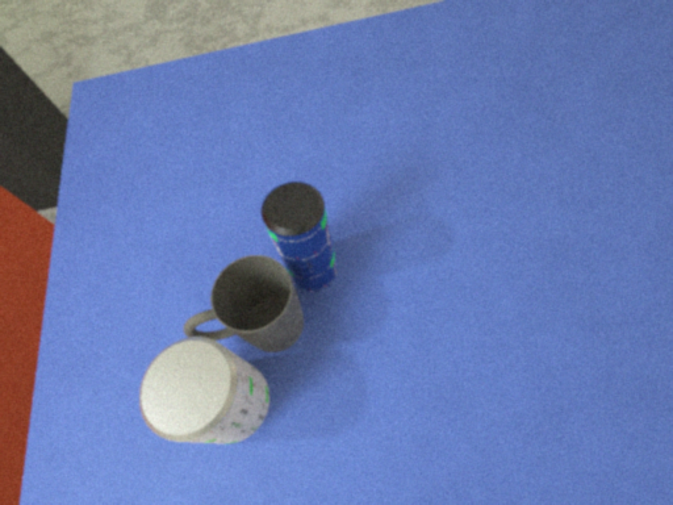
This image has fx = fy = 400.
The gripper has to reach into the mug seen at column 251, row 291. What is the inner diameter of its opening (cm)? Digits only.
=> 6.8
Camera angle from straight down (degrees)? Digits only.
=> 27
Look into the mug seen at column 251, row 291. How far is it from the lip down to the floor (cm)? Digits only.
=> 9.0
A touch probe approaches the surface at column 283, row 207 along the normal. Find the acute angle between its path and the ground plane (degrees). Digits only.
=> 90
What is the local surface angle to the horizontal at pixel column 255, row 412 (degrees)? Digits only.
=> 90
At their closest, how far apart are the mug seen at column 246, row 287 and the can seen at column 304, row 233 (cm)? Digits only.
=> 0.9
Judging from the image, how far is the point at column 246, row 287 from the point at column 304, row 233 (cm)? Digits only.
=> 11.2
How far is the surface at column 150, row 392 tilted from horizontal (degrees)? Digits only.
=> 0
